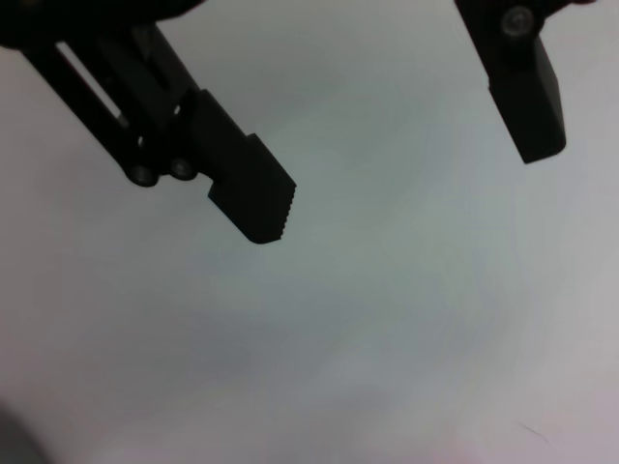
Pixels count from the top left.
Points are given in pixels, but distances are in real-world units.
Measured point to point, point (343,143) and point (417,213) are thirty-three millimetres apart.
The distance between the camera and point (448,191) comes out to one hundred eighty-seven millimetres.
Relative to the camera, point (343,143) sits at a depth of one hundred ninety-two millimetres.
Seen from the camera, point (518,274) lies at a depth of one hundred eighty-four millimetres.
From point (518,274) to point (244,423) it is one hundred millimetres.
